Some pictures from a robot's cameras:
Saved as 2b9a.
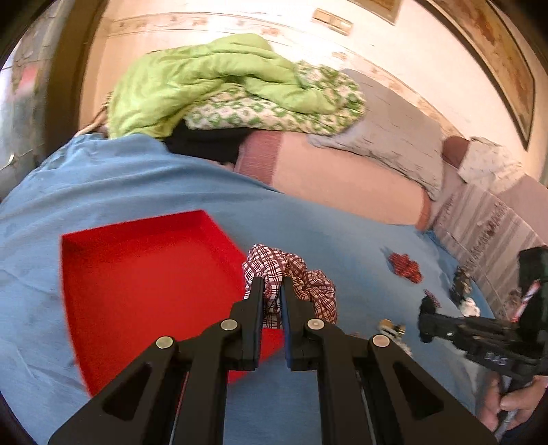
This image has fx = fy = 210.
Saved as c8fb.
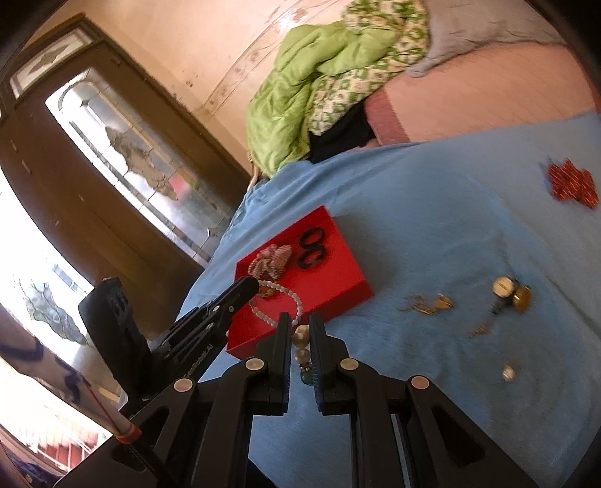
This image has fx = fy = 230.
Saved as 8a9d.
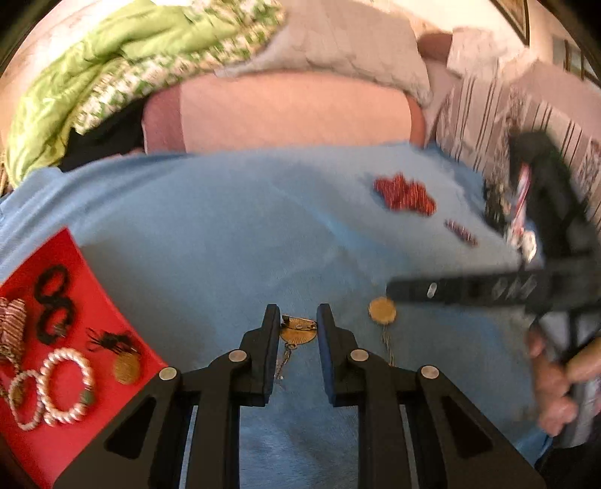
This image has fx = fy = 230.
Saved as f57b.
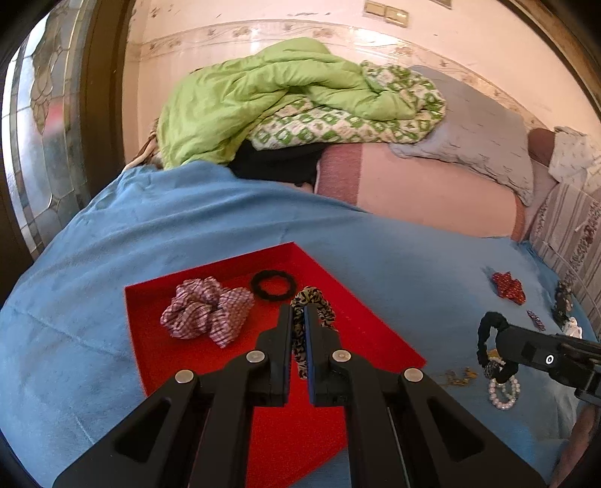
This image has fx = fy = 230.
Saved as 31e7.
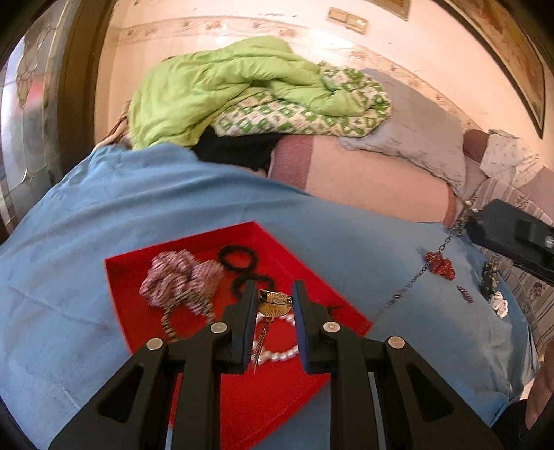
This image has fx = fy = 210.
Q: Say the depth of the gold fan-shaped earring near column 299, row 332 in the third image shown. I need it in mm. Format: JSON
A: {"estimate_mm": 119}
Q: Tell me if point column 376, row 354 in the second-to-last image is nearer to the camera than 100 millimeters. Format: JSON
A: {"estimate": false}
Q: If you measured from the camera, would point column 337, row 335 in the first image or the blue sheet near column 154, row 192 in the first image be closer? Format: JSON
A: {"estimate": "point column 337, row 335 in the first image"}
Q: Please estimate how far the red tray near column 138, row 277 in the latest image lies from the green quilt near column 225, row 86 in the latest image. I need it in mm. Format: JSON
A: {"estimate_mm": 553}
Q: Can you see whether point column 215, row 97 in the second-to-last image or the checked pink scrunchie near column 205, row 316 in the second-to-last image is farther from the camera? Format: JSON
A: {"estimate": "point column 215, row 97 in the second-to-last image"}
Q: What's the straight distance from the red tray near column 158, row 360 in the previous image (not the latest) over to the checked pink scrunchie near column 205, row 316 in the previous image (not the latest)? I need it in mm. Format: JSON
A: {"estimate_mm": 71}
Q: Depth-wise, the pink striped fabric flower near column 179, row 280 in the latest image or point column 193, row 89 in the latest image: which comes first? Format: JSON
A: {"estimate": "pink striped fabric flower near column 179, row 280 in the latest image"}
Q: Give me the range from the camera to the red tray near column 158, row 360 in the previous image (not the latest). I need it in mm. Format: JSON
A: {"estimate_mm": 177}
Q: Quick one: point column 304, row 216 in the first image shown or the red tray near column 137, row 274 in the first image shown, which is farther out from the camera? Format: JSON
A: {"estimate": "point column 304, row 216 in the first image shown"}
